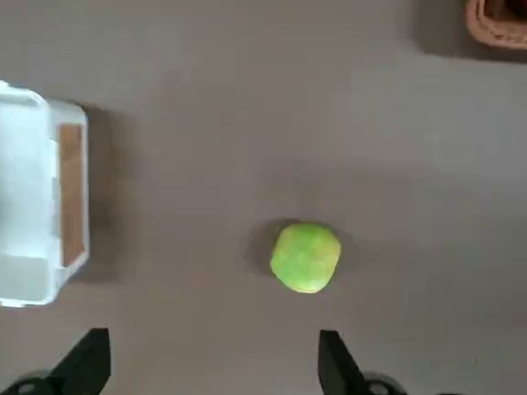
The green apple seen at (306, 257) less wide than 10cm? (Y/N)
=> Y
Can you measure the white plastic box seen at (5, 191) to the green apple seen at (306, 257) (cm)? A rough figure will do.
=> 39cm
